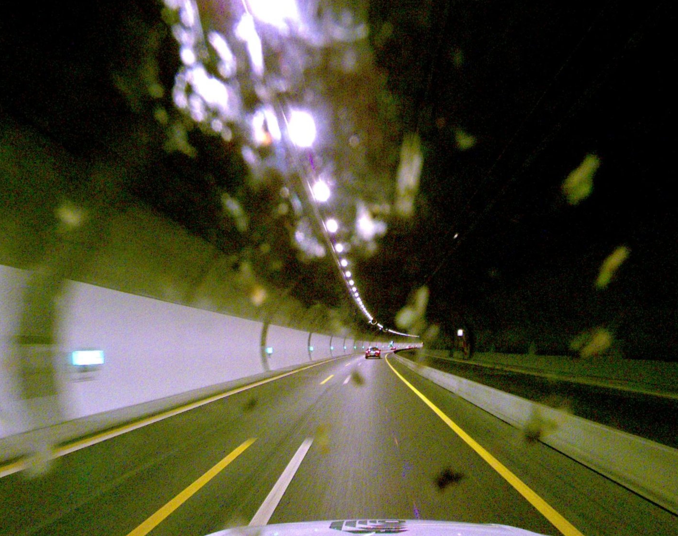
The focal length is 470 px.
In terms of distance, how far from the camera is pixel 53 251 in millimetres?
9663

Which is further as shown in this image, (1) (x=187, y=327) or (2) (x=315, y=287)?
(2) (x=315, y=287)

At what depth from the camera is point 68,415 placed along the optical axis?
9861mm

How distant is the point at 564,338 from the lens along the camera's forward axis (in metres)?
23.6

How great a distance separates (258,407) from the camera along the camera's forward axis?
1166cm

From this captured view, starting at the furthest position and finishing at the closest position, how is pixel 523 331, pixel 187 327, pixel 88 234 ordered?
pixel 523 331, pixel 187 327, pixel 88 234

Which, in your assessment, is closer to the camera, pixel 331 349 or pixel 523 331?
pixel 523 331

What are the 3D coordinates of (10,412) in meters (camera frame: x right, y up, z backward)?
(-5.93, -2.61, -8.45)

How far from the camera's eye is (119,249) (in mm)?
11706

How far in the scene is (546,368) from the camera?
24697mm

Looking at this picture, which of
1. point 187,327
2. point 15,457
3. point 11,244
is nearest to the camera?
point 15,457

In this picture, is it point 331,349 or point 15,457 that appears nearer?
point 15,457

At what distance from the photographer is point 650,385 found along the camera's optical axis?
1435 cm

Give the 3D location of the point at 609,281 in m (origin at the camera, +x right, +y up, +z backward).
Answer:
(10.83, -0.52, -18.26)

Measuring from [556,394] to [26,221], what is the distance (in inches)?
532

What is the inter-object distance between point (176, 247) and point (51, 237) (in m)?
4.79

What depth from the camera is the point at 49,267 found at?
9758 millimetres

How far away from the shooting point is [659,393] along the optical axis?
1301 cm

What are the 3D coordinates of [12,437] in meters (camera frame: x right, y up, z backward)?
(-5.69, -2.93, -8.08)

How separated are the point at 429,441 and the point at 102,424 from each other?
653 centimetres

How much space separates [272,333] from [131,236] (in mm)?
20258

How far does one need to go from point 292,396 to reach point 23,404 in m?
7.12

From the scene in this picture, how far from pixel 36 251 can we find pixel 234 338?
14.4 m
